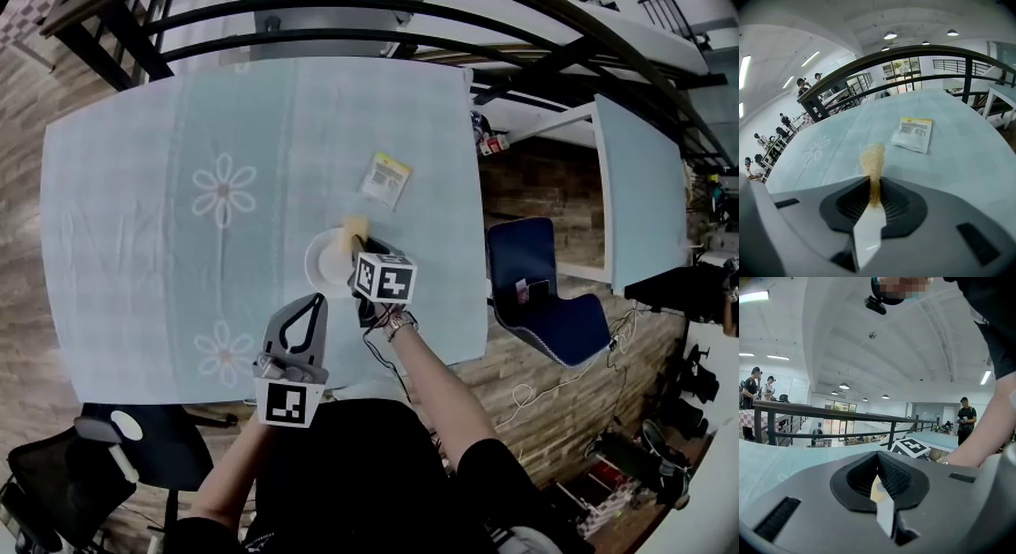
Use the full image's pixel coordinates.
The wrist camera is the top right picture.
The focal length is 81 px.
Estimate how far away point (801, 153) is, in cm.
31.8
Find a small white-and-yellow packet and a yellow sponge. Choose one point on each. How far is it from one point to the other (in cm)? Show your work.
Small white-and-yellow packet: pixel (912, 133), depth ≈ 18.8 cm
Yellow sponge: pixel (872, 159), depth ≈ 10.3 cm
Gap in the image plane ≈ 9.7 cm
Depth gap = 18.8 - 10.3 = 8.5 cm
Distance = √(gap in the image plane² + depth gap²) = √(9.7² + 8.5²) = 12.9 cm
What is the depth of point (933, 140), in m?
0.160
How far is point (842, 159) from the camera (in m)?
0.209
